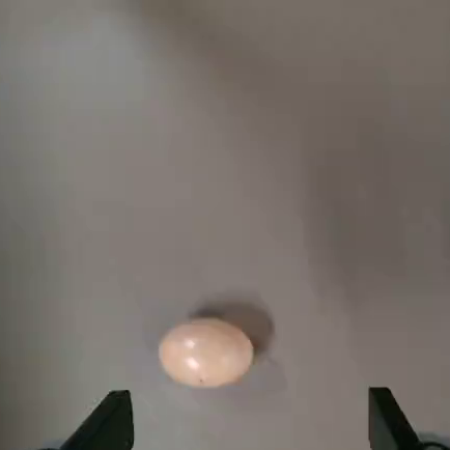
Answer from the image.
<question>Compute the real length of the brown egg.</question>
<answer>Looks like 5.9 centimetres.</answer>
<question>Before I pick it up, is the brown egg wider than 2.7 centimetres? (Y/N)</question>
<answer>Y.</answer>
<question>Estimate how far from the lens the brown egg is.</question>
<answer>Roughly 23.9 centimetres from the viewpoint.</answer>
